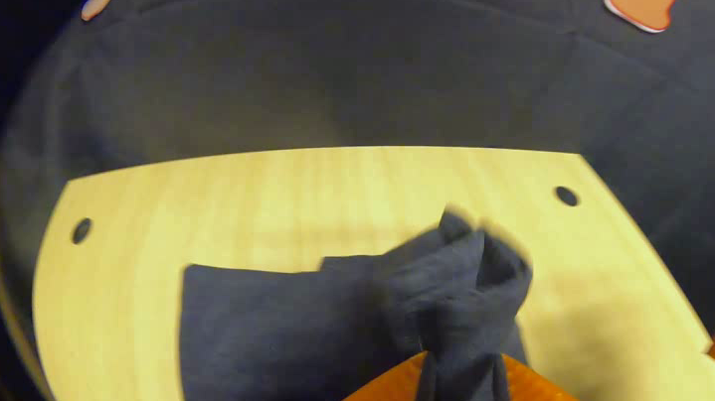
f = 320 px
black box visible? No.
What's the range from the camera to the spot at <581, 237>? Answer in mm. About 402 mm.
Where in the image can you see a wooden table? <230, 195>
